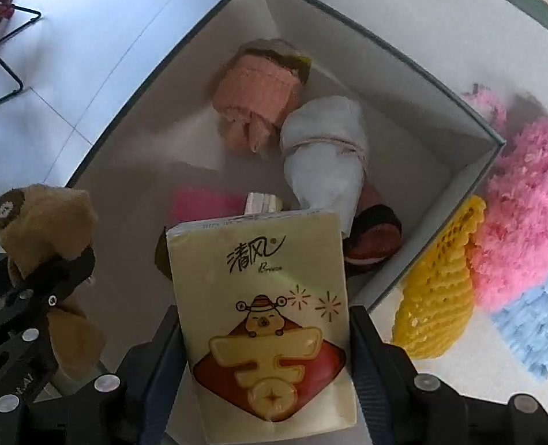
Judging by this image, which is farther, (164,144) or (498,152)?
(164,144)

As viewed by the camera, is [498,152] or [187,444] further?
[187,444]

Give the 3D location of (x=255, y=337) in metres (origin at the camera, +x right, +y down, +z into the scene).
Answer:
(-0.005, 0.034, 0.101)

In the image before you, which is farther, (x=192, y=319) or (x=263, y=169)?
(x=263, y=169)

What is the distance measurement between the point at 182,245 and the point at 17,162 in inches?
53.85

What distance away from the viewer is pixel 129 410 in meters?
0.07

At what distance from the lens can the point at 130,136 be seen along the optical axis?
0.24 meters

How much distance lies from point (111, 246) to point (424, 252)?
0.27 meters

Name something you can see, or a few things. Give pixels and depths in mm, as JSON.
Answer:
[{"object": "pink fluffy ball", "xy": [533, 200], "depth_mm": 188}, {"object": "yellow tissue pack", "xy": [268, 328], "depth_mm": 101}]

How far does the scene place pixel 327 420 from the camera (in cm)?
10.1

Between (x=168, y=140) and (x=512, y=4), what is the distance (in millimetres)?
381

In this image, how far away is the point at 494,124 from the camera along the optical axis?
0.851ft

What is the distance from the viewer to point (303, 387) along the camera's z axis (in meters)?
0.10

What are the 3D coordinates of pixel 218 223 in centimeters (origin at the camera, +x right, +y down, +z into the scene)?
(-1.6, 0.0, 10.4)

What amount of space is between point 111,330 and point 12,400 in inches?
8.14

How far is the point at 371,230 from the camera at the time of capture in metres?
0.24

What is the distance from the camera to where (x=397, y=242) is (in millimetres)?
240

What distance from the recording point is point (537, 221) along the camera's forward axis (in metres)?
0.19
